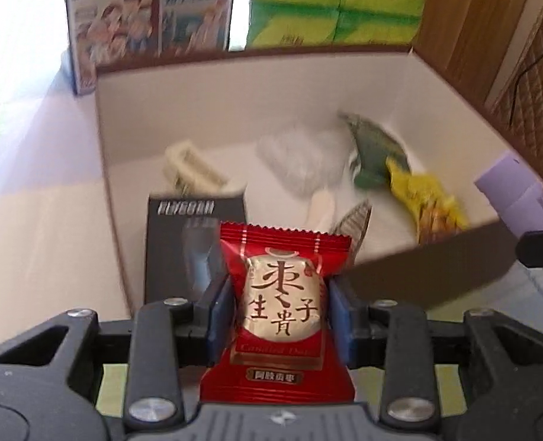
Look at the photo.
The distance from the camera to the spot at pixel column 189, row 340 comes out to 97 mm.
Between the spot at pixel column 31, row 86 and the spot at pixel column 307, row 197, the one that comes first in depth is the spot at pixel column 307, row 197.
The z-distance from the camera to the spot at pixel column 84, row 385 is 77 mm.
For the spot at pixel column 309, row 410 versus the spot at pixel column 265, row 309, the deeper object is the spot at pixel column 265, row 309.
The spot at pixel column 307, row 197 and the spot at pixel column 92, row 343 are 366 mm apart.
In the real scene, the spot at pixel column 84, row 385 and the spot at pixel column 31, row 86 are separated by 557 mm, point to point.
